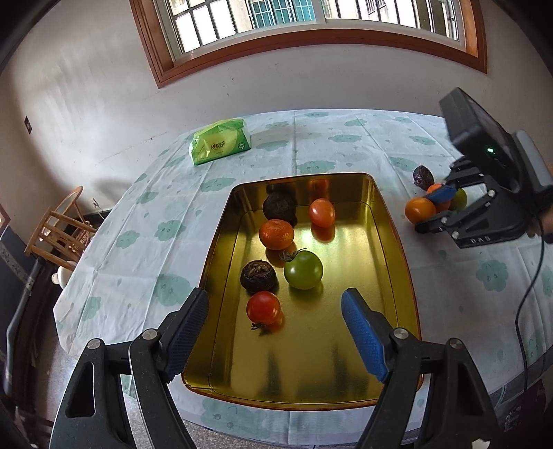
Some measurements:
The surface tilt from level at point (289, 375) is 0°.
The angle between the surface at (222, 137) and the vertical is 26°.
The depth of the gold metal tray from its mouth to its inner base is 0.044 m.
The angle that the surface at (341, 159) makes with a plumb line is 90°.
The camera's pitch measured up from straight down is 45°.
